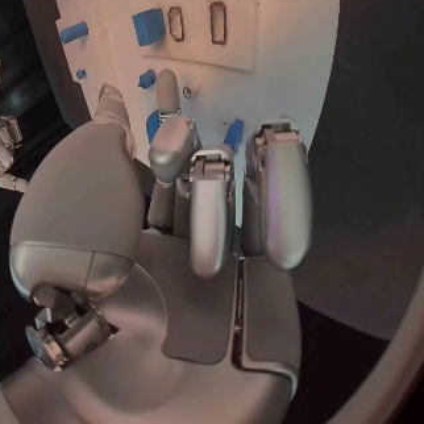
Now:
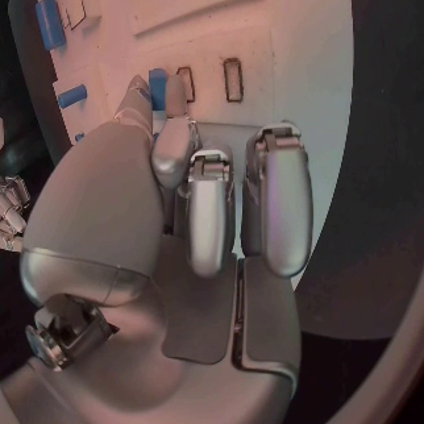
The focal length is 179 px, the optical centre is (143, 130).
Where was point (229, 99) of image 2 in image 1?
[214, 40]
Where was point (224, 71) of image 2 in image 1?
[210, 14]
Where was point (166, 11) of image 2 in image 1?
out of view
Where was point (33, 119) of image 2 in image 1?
[36, 58]
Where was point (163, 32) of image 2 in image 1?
out of view
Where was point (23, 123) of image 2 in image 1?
[26, 62]
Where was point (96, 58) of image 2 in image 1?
out of view
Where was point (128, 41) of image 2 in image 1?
out of view
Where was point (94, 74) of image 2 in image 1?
[94, 10]
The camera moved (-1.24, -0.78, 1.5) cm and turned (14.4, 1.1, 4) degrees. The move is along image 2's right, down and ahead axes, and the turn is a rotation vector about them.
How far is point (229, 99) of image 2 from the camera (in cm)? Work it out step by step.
Match in image 1: (214, 40)
Lens distortion: too large to triangulate
Estimated depth ≈ 11.4 cm
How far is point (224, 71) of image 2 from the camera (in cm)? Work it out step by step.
Match in image 1: (210, 14)
Lens distortion: too large to triangulate
Estimated depth ≈ 11.0 cm
